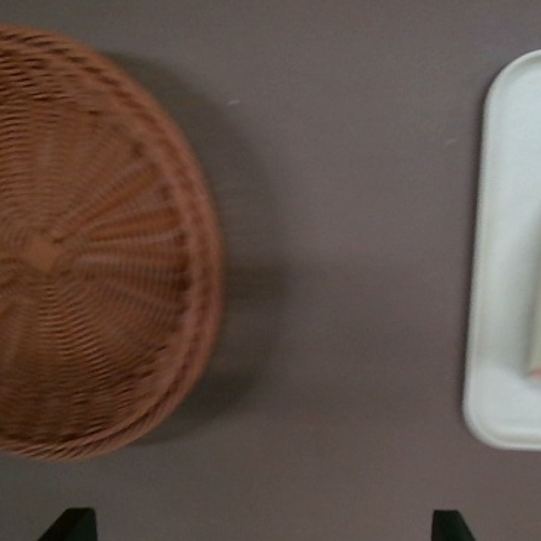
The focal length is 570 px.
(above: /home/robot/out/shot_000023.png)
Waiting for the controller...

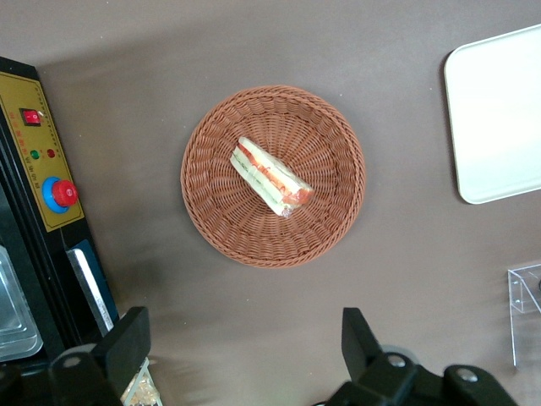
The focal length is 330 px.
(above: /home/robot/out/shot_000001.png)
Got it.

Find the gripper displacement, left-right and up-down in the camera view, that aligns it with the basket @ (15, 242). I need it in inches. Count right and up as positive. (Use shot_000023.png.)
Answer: -8.2, 3.1
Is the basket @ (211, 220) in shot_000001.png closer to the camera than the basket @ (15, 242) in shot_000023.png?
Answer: no
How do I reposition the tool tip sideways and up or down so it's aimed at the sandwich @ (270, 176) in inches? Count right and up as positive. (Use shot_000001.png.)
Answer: 0.4, 1.8
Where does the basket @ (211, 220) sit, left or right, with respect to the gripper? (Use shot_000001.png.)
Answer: left
